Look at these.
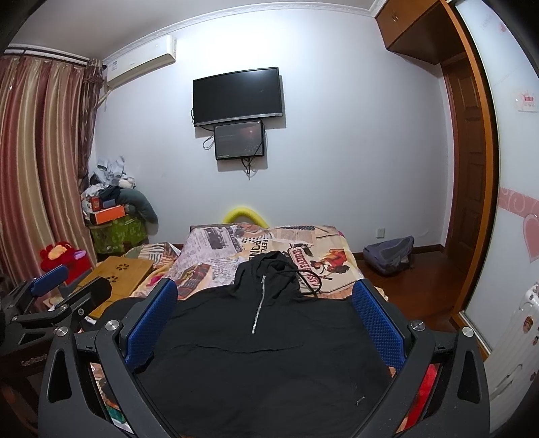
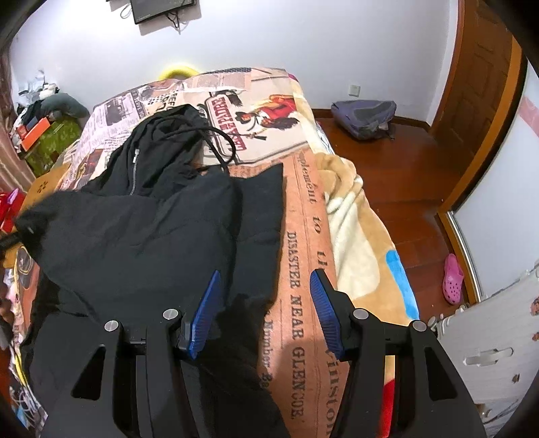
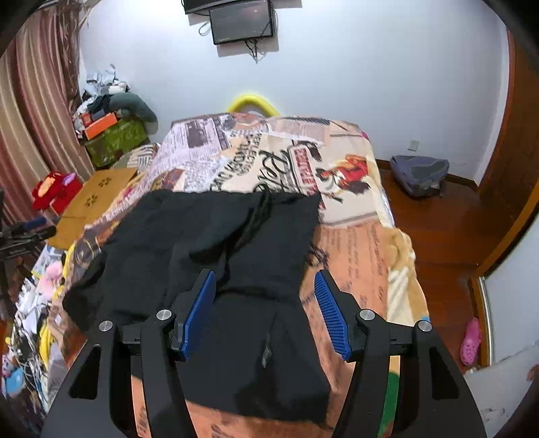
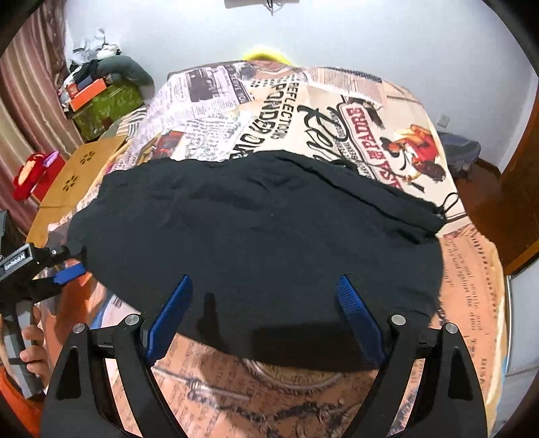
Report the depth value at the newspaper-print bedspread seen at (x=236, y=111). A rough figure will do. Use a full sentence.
In camera coordinates, the newspaper-print bedspread seen at (x=236, y=111) has a depth of 41 centimeters.
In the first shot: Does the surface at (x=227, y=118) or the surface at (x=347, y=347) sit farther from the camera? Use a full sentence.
Between the surface at (x=227, y=118) and the surface at (x=347, y=347), the more distant from the lens is the surface at (x=227, y=118).
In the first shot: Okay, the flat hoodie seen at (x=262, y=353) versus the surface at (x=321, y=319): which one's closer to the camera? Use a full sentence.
Out of the flat hoodie seen at (x=262, y=353) and the surface at (x=321, y=319), closest to the camera is the flat hoodie seen at (x=262, y=353).
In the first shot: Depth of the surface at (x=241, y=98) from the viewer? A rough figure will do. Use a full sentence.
The distance from the camera to the surface at (x=241, y=98) comes out to 142 centimeters.
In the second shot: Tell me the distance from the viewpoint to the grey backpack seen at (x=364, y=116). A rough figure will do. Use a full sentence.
In camera coordinates, the grey backpack seen at (x=364, y=116) has a depth of 109 centimeters.
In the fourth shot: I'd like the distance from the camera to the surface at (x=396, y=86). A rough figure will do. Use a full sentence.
Along the camera's viewing axis, the surface at (x=396, y=86) is 41 centimeters out.
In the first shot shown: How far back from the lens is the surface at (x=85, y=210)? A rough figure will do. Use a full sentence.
Along the camera's viewing axis, the surface at (x=85, y=210) is 143 centimeters out.
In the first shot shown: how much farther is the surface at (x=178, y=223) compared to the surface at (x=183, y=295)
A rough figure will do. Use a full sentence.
Along the optical axis, the surface at (x=178, y=223) is offset behind the surface at (x=183, y=295) by 120 centimeters.
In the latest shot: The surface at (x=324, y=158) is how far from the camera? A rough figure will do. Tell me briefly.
The surface at (x=324, y=158) is at a depth of 28 centimeters.
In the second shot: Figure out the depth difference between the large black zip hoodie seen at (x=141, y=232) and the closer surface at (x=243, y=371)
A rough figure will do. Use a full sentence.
The depth of the large black zip hoodie seen at (x=141, y=232) exceeds that of the surface at (x=243, y=371) by 12 centimeters.
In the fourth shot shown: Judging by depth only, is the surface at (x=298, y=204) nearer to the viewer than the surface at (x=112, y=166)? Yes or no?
yes
